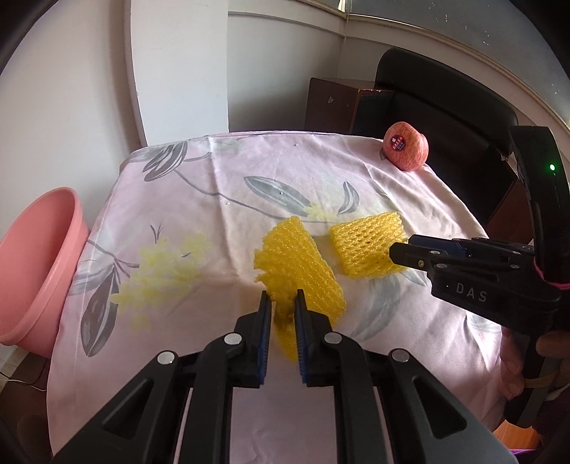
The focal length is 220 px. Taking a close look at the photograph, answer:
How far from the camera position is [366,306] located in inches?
6.28

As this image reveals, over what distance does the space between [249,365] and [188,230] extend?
0.16 metres

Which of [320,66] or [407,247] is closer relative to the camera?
[407,247]

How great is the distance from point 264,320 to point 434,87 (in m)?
1.19

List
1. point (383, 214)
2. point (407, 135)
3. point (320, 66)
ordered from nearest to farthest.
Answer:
point (383, 214) → point (407, 135) → point (320, 66)

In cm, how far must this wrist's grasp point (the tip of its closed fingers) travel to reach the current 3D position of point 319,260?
3.3

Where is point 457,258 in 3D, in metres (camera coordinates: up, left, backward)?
(-0.010, -0.103, -0.100)

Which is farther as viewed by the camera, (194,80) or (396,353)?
(194,80)

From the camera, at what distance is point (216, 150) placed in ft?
0.94

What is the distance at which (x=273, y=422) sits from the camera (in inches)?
3.93

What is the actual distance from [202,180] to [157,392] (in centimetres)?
24.0

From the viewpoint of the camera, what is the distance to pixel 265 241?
11.9 centimetres

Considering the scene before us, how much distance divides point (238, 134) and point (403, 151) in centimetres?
25.5

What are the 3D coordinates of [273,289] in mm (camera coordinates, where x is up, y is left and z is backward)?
(-24, 5, -110)

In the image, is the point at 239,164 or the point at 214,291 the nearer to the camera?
the point at 214,291

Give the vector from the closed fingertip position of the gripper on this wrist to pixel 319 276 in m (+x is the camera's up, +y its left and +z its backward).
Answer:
(0.014, -0.022, -0.002)

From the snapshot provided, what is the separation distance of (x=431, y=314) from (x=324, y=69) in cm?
145.3

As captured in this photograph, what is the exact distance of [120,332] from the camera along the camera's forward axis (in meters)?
0.12

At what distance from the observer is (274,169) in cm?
26.8

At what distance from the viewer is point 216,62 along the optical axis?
0.43 meters

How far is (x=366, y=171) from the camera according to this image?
0.933ft

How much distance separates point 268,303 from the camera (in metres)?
0.10

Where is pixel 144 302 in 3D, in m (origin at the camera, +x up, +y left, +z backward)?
(-0.047, 0.109, -0.143)

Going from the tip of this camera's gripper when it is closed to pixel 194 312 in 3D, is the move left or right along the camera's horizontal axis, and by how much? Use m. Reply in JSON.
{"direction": "left", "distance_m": 0.065}

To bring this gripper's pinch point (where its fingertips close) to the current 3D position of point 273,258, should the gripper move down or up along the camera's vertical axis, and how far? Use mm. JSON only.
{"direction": "up", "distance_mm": 26}

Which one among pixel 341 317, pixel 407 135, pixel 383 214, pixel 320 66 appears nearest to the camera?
pixel 341 317

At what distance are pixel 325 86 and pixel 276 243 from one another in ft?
2.25
